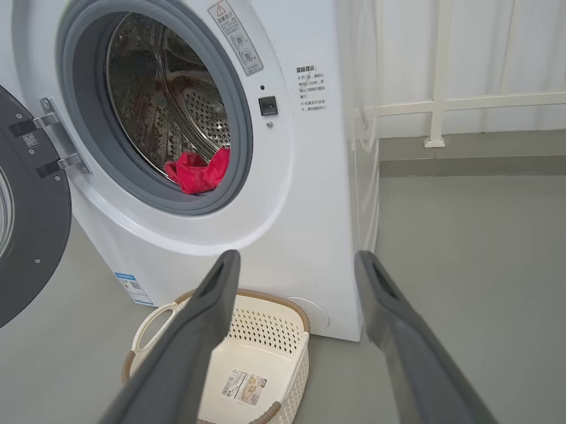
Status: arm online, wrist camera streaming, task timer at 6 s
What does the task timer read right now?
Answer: 6 seconds
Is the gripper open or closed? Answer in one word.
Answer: Open
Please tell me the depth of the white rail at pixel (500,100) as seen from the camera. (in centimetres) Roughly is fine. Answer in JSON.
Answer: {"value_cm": 92}
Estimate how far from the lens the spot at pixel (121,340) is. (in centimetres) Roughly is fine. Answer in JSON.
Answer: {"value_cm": 67}
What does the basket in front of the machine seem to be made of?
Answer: The basket seems to be made of cream-coloured plastic with brown trim.
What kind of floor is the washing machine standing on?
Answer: It is standing on a smooth, plain grey floor.
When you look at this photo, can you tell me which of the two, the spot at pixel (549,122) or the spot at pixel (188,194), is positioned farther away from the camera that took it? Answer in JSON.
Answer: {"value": "spot at pixel (549,122)"}
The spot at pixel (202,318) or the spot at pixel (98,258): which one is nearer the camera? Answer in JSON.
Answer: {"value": "spot at pixel (202,318)"}
